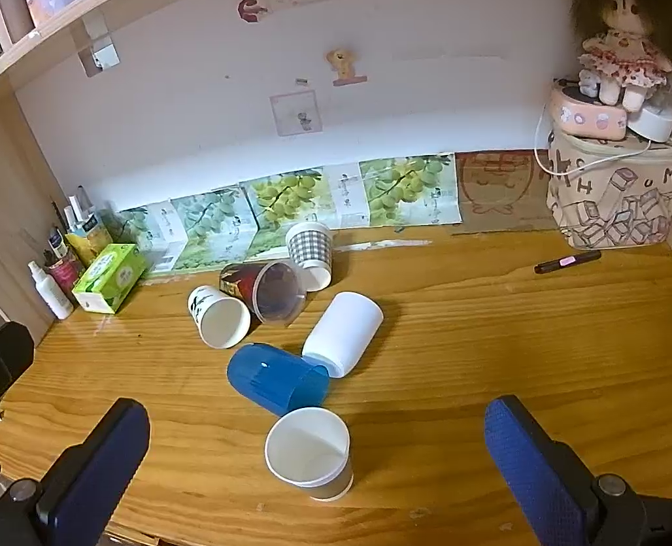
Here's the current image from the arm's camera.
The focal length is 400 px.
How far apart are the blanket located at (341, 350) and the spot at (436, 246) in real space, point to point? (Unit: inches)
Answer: blanket not found
Which is closer to where the photo was taken from, the spot at (182, 282) or the checked cup?
Answer: checked cup
From this vantage point, how far off is the white printed cup located at (218, 314)? (Unit: inches)
Answer: 20.0
Calculate the distance from the spot at (448, 455) to the white paper cup located at (308, 452). (Unit: inches)
Answer: 5.6
Point to the blue plastic cup, then give the depth in inches.
Answer: (276, 378), 15.8 inches
